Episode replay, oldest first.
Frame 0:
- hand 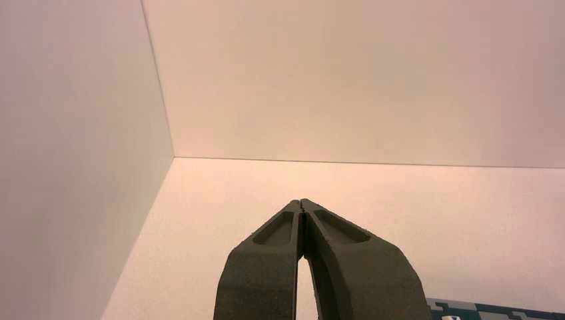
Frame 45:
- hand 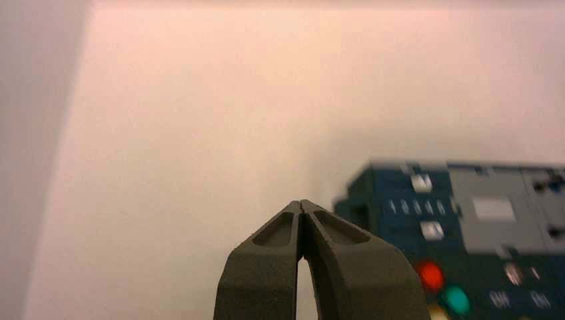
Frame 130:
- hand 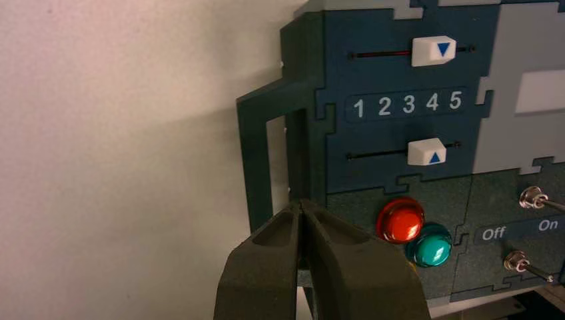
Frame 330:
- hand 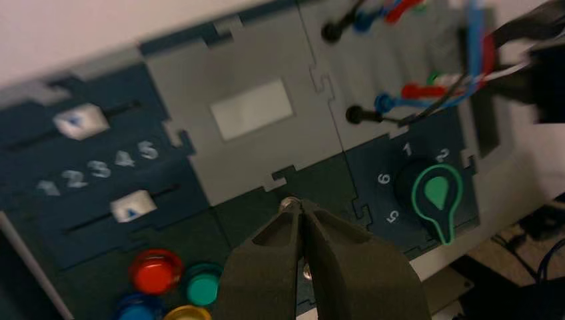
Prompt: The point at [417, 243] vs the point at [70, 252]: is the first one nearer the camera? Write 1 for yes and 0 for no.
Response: 0

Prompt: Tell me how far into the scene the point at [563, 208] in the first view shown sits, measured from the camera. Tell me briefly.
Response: About 24.4 inches from the camera.

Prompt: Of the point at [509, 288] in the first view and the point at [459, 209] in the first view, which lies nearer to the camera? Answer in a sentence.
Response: It's the point at [509, 288] in the first view.

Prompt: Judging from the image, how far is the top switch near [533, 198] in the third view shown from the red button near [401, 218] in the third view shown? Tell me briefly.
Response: 4.0 inches

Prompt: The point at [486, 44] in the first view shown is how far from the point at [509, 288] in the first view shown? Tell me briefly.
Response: approx 17.4 inches

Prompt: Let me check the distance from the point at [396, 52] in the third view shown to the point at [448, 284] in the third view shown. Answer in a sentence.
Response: They're about 6.9 inches apart.

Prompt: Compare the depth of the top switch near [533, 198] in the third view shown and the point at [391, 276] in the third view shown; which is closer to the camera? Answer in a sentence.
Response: The point at [391, 276] in the third view shown is in front.

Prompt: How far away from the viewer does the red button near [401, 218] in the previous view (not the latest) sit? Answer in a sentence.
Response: Its depth is about 7.1 inches.

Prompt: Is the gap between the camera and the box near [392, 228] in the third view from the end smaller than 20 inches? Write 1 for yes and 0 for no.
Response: 1

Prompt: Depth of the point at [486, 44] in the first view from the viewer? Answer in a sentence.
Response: I'd estimate 21.2 inches.

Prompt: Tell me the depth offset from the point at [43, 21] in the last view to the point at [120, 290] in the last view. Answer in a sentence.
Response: It's 1.3 inches farther away.

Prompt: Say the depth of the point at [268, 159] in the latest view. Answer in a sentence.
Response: That's 7.7 inches.

